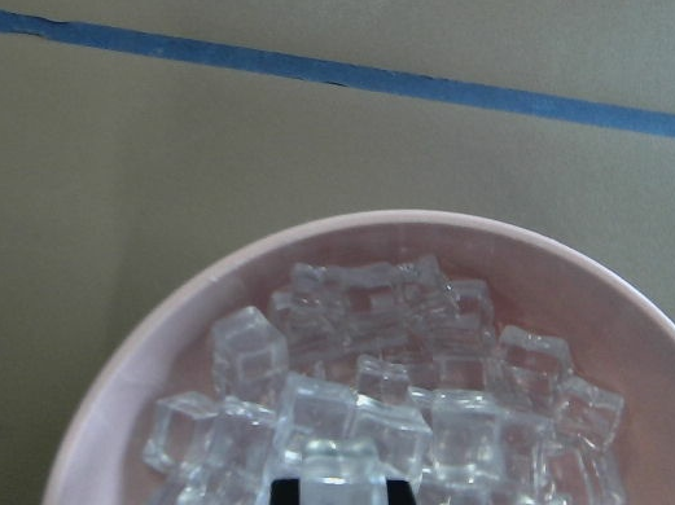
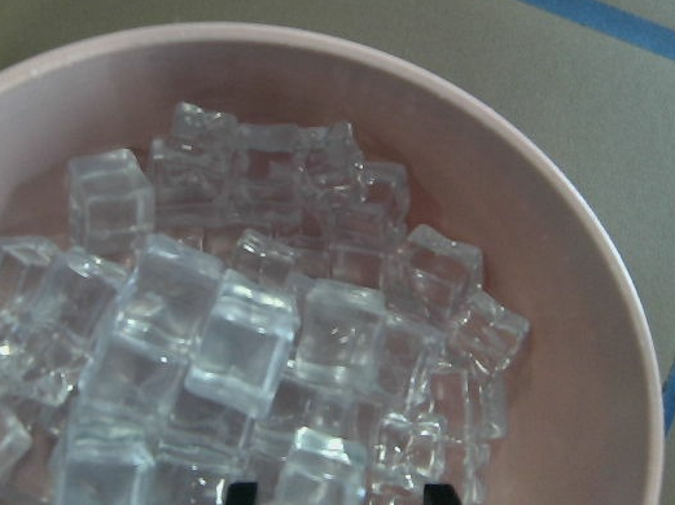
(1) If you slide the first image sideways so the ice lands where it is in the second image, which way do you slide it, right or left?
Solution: left
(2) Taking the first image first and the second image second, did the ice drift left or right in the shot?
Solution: left
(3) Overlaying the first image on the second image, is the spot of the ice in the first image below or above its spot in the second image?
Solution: below
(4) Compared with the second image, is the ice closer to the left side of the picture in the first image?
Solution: no
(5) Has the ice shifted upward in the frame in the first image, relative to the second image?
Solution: no
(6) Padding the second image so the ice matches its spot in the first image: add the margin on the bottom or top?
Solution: top
